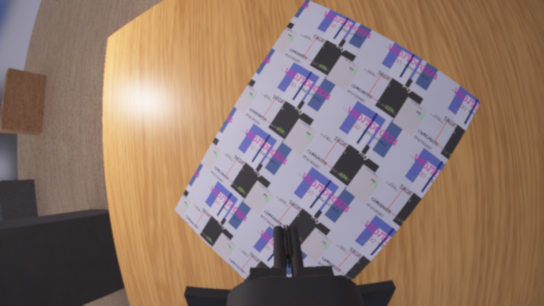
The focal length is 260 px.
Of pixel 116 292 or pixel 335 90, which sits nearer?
pixel 335 90

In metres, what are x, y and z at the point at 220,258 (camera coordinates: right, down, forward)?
(-0.060, 0.124, 0.280)

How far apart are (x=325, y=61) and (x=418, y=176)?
0.462ft

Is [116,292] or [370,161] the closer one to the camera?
[370,161]

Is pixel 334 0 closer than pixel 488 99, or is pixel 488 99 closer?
pixel 488 99

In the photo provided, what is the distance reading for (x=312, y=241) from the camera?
24.1cm

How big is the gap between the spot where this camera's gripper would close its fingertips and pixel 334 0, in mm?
235

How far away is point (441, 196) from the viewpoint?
0.197m

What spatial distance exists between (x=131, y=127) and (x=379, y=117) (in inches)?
13.03

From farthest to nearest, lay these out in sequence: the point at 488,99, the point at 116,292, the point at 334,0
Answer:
the point at 116,292
the point at 334,0
the point at 488,99

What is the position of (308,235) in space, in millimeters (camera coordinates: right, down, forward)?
(36, 82, 243)

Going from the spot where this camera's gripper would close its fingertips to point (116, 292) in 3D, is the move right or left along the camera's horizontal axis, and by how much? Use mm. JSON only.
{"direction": "left", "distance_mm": 1150}

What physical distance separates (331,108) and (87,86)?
207.8 cm

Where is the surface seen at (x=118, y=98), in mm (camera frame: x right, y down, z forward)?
(-248, -89, 358)

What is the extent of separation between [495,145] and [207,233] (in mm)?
322

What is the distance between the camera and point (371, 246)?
0.721 feet

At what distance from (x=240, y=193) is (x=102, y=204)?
5.524 ft

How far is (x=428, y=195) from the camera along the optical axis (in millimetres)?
202

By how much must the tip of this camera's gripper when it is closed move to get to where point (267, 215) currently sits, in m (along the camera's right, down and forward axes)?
(-0.013, 0.018, 0.111)

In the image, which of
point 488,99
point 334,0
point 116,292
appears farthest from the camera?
point 116,292

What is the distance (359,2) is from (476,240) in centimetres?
26.6

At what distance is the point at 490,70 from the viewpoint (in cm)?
17.7

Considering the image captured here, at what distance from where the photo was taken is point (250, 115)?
0.268 metres

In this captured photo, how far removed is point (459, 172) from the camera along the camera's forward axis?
0.191 metres

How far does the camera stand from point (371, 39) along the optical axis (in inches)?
8.75

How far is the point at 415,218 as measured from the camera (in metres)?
0.206
